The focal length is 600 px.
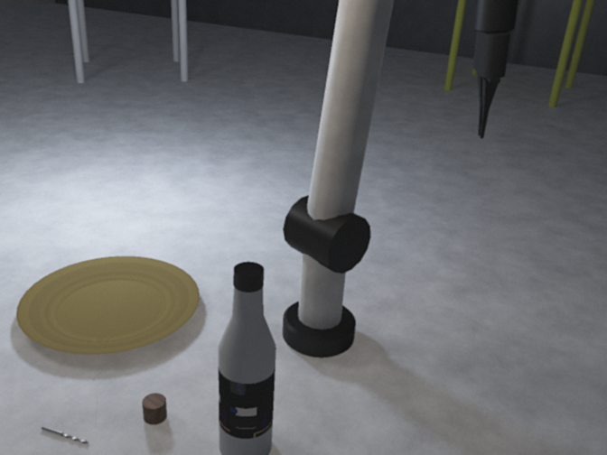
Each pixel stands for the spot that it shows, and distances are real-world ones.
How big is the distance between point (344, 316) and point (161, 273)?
1.045 feet

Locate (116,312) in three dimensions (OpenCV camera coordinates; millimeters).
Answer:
(-280, 128, 884)

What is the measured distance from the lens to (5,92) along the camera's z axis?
1991mm

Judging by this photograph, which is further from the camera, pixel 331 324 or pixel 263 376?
pixel 331 324

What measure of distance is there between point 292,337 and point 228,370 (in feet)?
0.77

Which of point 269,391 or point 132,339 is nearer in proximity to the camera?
point 269,391

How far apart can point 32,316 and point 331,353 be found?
1.416ft

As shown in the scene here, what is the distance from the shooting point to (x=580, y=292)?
1.03 m

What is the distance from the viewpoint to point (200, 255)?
1065 mm

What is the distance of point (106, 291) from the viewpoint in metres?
0.94

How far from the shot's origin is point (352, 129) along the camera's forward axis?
0.71 meters

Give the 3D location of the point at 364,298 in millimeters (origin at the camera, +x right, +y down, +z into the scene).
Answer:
(98, 114, 970)

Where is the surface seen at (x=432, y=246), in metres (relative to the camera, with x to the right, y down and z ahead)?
(0.244, 0.035, 1.150)

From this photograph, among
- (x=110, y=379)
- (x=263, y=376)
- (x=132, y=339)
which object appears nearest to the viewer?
(x=263, y=376)

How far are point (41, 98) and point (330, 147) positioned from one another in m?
1.55

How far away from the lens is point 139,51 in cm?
274.8

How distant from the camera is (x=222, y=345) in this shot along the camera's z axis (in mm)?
603

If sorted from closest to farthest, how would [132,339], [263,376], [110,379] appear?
[263,376]
[110,379]
[132,339]

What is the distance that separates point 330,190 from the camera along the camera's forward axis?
0.74 m

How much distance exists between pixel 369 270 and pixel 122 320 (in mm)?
428

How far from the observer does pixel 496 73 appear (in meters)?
0.89

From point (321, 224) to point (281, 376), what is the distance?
0.684ft
